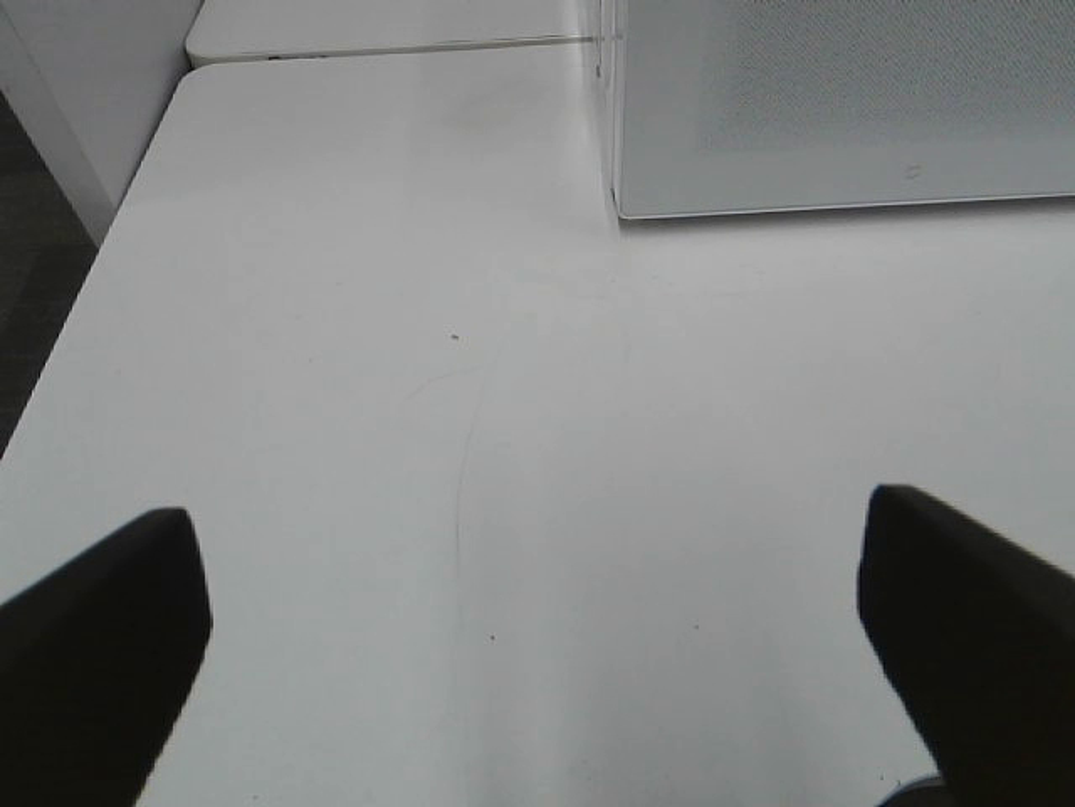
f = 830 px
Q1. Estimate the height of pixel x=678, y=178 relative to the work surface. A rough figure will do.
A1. 2 in.

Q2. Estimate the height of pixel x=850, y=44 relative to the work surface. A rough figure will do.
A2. 5 in.

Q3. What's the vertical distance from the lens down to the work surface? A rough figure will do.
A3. 14 in.

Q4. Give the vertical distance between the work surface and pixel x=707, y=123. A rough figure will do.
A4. 3 in.

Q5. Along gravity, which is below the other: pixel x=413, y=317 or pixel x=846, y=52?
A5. Pixel x=413, y=317.

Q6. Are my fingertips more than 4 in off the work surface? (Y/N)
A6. Y.

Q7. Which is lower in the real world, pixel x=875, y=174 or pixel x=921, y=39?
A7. Pixel x=875, y=174.

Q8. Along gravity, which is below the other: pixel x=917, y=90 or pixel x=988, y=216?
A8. Pixel x=988, y=216.

